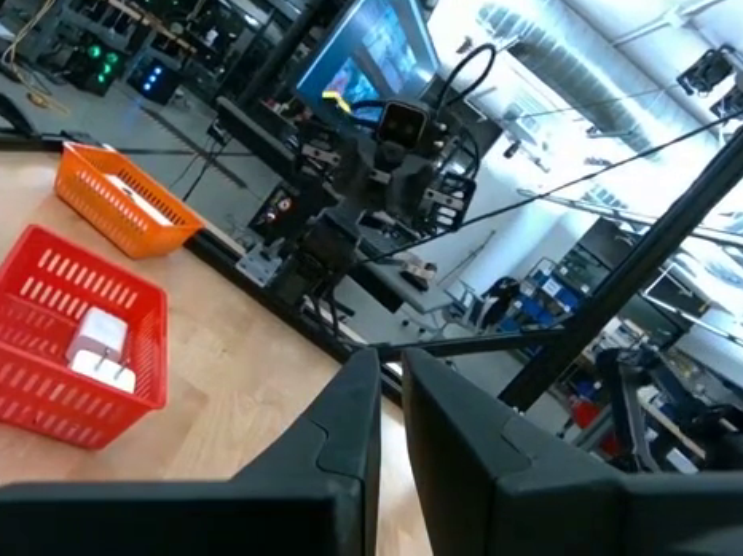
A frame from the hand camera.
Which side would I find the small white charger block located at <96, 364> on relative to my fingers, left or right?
left
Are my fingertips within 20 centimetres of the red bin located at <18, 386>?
no
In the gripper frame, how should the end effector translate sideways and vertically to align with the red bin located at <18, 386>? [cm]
18.3 centimetres left / 9.5 centimetres down
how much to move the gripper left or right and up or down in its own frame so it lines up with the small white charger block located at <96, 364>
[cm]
16.2 centimetres left / 10.6 centimetres down
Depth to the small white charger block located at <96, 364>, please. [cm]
31.9 centimetres
